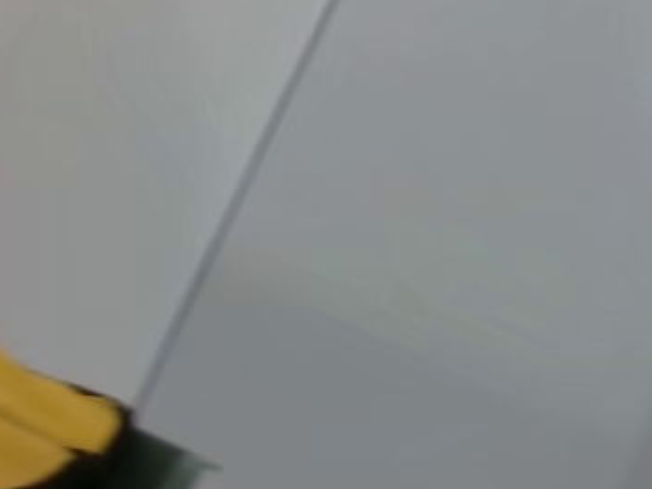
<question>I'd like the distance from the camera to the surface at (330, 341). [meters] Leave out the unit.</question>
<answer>0.958</answer>
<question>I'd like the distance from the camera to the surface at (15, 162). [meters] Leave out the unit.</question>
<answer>0.720</answer>
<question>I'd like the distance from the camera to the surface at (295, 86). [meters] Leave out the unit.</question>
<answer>1.018</answer>
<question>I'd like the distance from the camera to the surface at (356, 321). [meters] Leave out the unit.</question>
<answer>0.960</answer>
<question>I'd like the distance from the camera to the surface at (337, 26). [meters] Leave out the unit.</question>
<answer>1.035</answer>
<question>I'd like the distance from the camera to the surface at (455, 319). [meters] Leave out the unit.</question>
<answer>0.952</answer>
